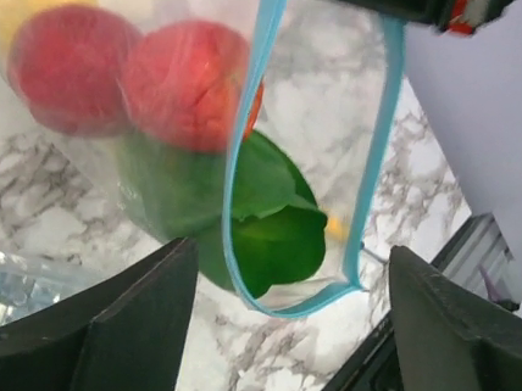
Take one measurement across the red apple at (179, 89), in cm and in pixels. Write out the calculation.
Actual size ≈ 5.9 cm
Edges: (166, 143), (197, 20)
Apparent size = √((197 - 166)² + (143 - 20)²) = 127 px
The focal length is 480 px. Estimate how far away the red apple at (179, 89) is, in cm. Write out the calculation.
Distance from the camera = focal length × actual size / apparent size = 480 × 5.9 / 127 = 22.3 cm
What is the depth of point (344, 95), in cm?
62.9
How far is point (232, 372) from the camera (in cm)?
42.2
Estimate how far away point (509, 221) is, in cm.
78.6
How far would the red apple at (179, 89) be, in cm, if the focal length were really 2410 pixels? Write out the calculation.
Distance from the camera = focal length × actual size / apparent size = 2410 × 5.9 / 127 = 112.0 cm
